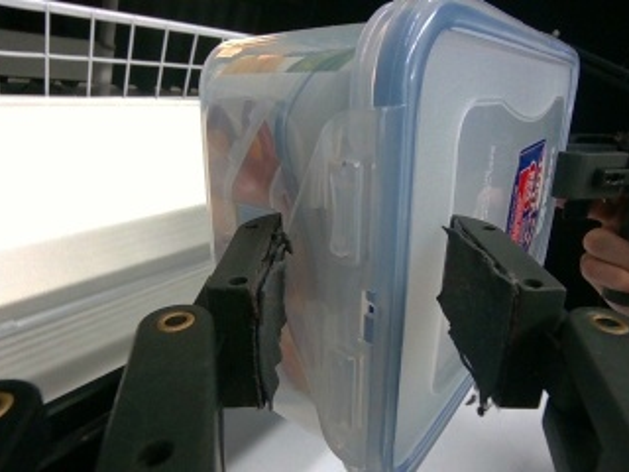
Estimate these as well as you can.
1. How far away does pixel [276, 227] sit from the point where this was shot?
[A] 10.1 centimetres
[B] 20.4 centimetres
[A]
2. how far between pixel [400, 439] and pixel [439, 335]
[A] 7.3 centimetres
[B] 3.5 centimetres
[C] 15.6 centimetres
[B]
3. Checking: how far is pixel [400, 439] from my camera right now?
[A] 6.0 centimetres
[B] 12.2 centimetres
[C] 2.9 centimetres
[B]
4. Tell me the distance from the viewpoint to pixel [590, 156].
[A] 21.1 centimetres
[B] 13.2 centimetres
[A]
